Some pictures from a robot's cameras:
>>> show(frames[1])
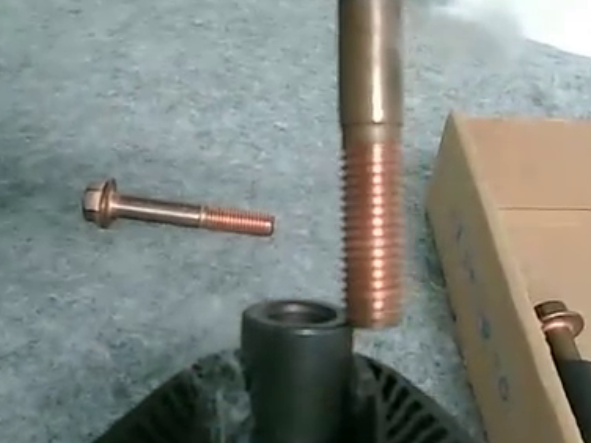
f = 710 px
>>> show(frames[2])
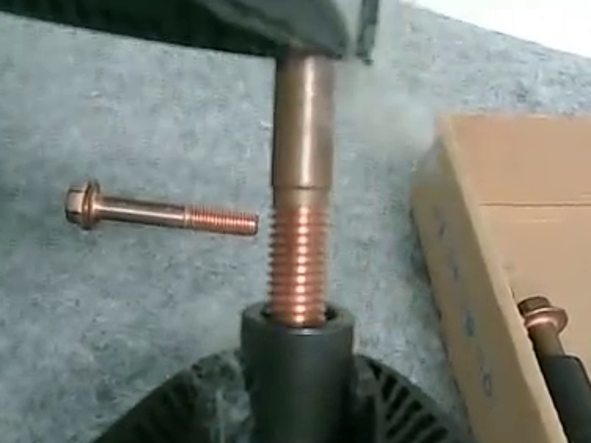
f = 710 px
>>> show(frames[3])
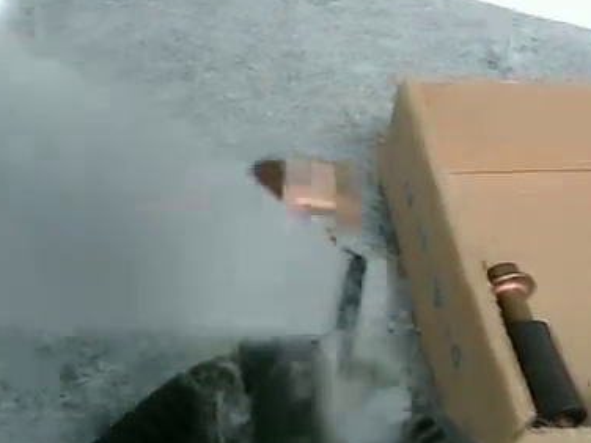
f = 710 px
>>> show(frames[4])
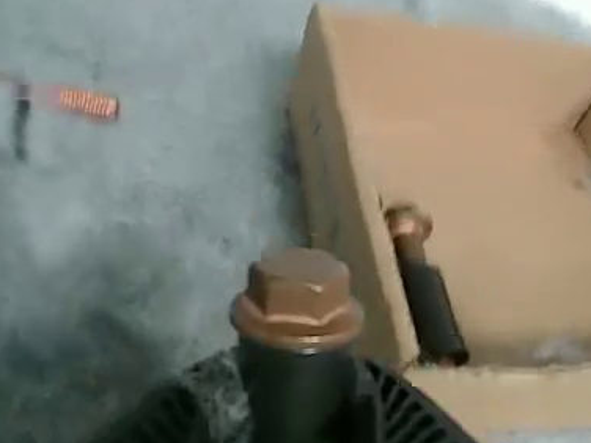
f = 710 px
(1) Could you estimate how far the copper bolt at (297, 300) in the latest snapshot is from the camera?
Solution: 4.2 inches
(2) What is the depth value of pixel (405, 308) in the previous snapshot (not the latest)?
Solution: 10.2 inches
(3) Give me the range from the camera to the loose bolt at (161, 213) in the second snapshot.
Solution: 11.4 inches
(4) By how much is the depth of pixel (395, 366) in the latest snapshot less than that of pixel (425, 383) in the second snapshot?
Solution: 2.7 inches
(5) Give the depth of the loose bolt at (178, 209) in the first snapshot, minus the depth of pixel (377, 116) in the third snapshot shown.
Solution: -2.3 inches
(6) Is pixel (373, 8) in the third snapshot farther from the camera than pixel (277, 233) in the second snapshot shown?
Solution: Yes
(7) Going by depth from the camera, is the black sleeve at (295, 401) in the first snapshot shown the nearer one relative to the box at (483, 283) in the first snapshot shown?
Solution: Yes
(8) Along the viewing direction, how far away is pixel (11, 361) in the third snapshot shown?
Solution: 9.1 inches
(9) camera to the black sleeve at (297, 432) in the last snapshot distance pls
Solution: 4.3 inches
